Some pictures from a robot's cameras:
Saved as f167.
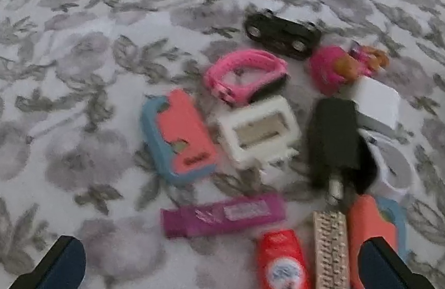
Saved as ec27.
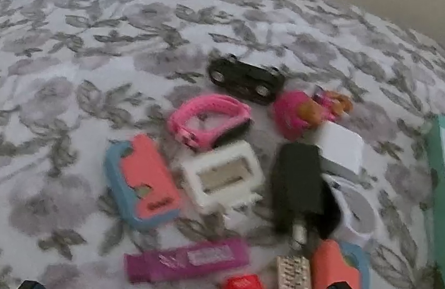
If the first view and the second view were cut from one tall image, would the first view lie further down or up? down
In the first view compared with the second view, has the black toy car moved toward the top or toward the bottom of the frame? toward the top
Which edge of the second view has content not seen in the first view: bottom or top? top
